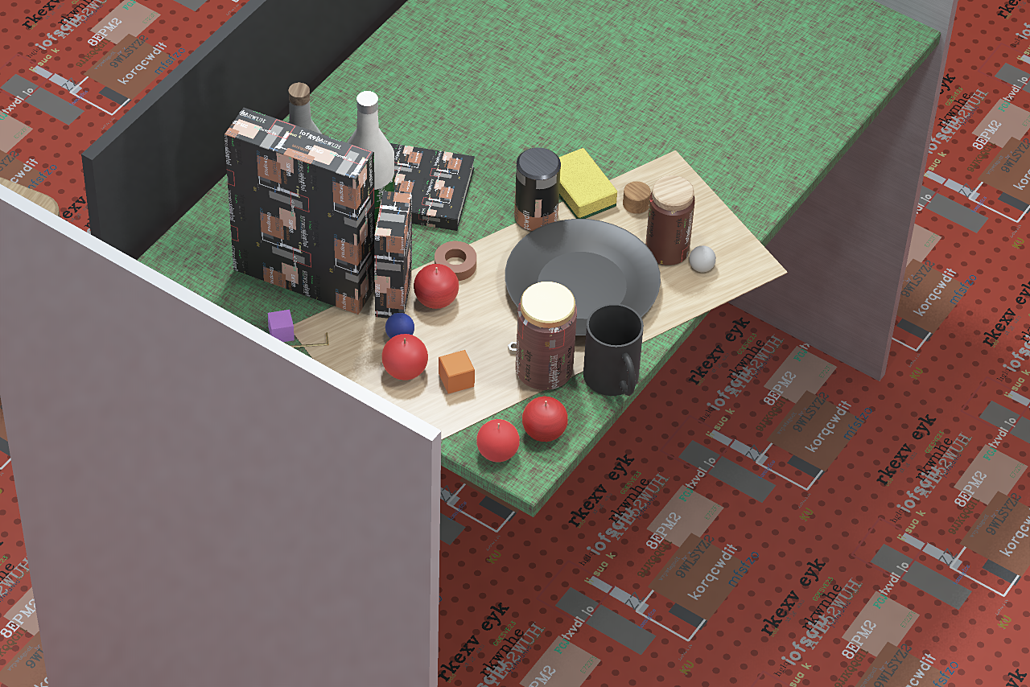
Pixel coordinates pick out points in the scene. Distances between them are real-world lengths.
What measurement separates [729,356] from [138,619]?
1.436 metres

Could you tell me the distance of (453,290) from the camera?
4328mm

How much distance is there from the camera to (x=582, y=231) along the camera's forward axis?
14.587ft

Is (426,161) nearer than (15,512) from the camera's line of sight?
Yes

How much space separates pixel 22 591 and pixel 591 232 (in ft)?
4.257

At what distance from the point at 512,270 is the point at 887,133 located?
35.96 inches

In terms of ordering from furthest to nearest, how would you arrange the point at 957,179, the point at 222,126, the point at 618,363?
1. the point at 957,179
2. the point at 222,126
3. the point at 618,363

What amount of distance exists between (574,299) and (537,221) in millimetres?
146

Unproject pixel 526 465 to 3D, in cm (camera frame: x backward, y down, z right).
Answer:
(-418.1, 17.2, 1.6)

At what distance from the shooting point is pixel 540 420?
416.6 cm

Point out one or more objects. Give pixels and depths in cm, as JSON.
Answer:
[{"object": "mug", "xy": [613, 349], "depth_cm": 418.5}, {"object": "ball", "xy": [399, 325], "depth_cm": 428.6}]

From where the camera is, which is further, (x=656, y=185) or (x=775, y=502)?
(x=775, y=502)

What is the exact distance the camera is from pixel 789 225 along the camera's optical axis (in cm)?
530.5

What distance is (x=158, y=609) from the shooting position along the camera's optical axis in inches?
174.02

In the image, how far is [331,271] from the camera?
430.0cm

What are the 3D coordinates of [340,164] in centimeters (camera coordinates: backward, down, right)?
(-414.4, -25.0, -24.4)

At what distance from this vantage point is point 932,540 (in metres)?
5.213

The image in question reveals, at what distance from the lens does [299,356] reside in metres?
3.739
